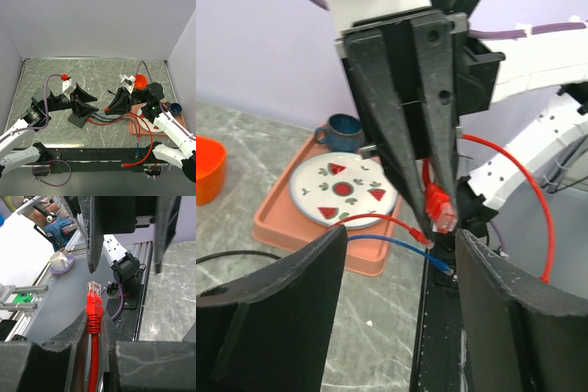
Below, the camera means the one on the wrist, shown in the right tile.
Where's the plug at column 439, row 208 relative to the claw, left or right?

right

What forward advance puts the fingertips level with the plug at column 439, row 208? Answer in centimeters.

2

